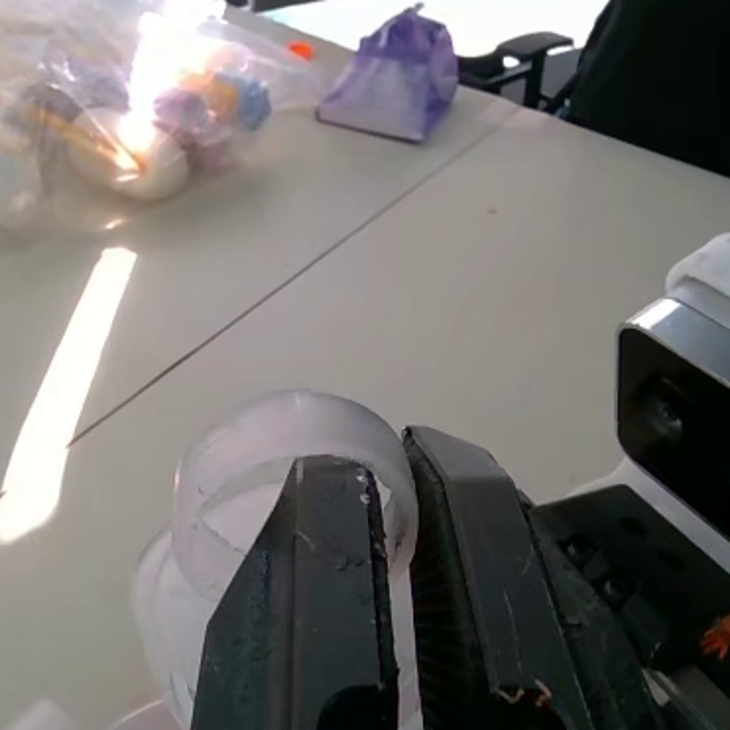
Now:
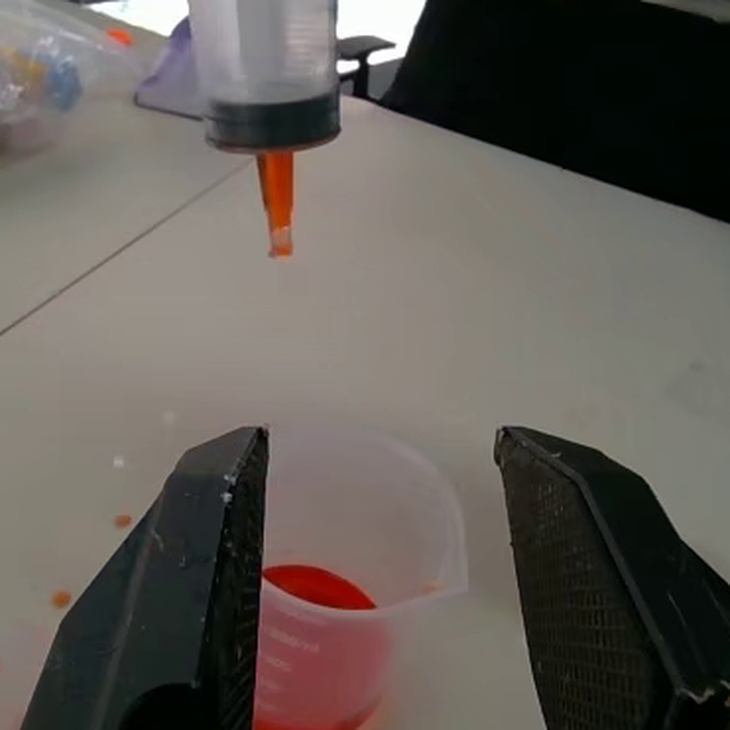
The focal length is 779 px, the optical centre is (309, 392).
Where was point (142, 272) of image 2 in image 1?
[323, 296]
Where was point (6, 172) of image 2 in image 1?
[200, 190]
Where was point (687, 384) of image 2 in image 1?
out of view
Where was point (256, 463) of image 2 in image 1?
on the gripper
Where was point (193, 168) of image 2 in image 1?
[372, 187]
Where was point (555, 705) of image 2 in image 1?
on the gripper
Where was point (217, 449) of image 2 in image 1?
on the gripper
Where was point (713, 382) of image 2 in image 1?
out of view
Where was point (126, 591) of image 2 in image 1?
on the gripper
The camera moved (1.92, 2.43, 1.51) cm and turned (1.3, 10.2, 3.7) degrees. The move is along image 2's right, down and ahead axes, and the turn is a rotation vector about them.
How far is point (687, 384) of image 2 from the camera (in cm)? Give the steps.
Match in image 1: out of view, so can't triangulate
Depth by eye ≈ 47.2 cm
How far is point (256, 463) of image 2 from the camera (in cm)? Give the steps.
Match in image 1: it moves with the camera, so can't triangulate
Depth by eye ≈ 9.1 cm
